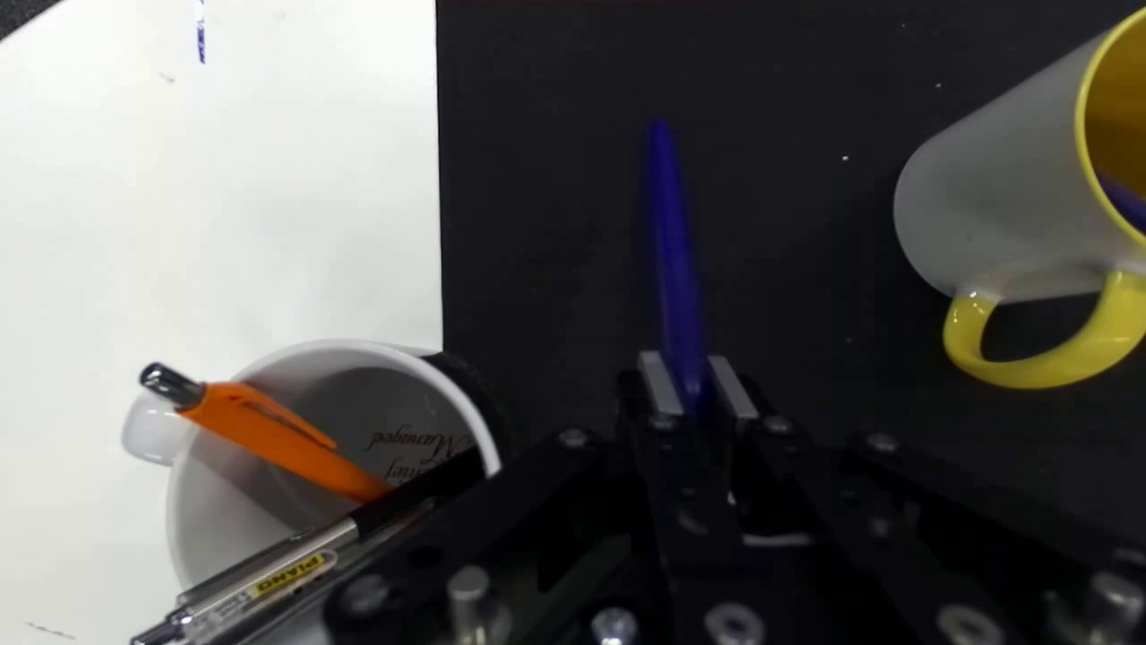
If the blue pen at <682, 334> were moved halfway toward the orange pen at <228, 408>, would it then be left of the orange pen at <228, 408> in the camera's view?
No
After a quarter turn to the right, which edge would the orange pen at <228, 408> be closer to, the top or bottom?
Top
